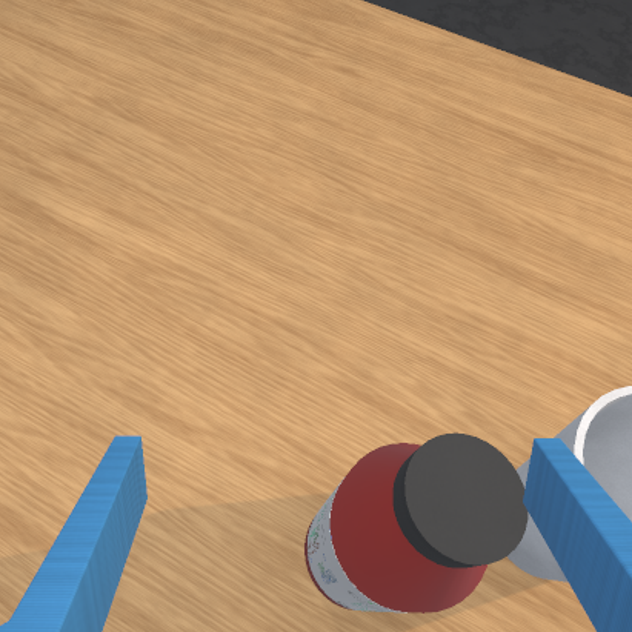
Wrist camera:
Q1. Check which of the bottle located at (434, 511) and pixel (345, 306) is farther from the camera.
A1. Pixel (345, 306).

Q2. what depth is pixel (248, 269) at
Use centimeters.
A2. 34.6 cm.

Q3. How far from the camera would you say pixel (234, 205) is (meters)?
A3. 0.368 m.

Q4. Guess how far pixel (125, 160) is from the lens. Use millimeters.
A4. 376 mm.

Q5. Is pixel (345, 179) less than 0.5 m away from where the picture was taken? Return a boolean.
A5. True

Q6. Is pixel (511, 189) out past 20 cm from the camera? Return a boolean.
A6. True

